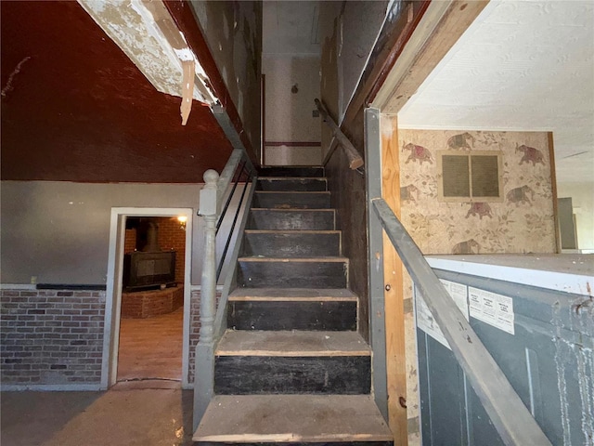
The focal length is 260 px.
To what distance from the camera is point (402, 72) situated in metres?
1.08

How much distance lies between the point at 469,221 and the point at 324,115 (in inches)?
66.8

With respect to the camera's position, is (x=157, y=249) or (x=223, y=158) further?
(x=157, y=249)

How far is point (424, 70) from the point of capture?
104cm

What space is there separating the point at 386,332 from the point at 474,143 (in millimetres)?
1291

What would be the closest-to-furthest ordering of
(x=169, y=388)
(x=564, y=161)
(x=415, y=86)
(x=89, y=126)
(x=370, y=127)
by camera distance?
1. (x=415, y=86)
2. (x=370, y=127)
3. (x=89, y=126)
4. (x=564, y=161)
5. (x=169, y=388)

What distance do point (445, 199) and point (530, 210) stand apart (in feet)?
1.78

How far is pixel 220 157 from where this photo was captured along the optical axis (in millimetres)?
2369

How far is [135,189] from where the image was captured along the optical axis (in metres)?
3.25

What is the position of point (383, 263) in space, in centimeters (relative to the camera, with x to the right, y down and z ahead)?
(44, 20, 133)

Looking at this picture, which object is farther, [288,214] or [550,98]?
[288,214]

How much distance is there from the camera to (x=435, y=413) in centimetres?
105

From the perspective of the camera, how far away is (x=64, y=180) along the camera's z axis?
3.16 m

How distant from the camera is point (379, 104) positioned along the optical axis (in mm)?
1342

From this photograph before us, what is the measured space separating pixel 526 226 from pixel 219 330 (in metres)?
1.94

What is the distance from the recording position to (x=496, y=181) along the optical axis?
1.65 m

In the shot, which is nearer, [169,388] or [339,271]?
[339,271]

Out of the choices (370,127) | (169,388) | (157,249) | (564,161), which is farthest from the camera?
(157,249)

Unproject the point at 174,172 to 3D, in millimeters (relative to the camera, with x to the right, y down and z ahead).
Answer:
(-1303, -536, 2799)

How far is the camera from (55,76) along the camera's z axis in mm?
1142

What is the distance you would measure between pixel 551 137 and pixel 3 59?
2.80 m

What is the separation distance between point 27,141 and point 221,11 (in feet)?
5.38

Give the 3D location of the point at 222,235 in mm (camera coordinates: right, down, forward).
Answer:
(-906, 152, 3205)
